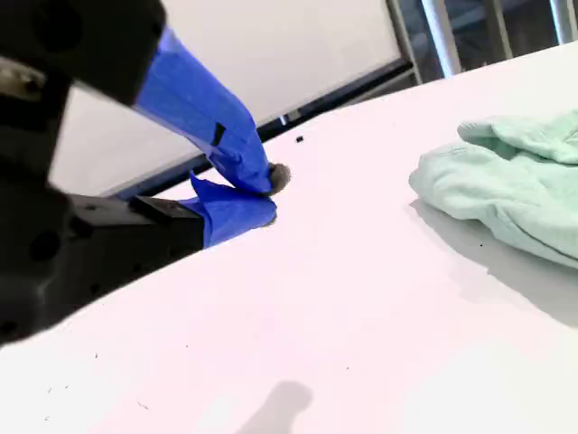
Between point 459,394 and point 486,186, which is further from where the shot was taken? point 486,186
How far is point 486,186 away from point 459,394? About 4.1 inches apart.
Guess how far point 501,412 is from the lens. That's 3.8 inches.
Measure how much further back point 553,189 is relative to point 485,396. Close to 2.3 inches.
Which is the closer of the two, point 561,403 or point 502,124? Point 561,403.
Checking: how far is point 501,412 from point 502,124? That's roughly 6.5 inches.
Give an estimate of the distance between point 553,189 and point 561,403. That's roughly 4.1 inches.
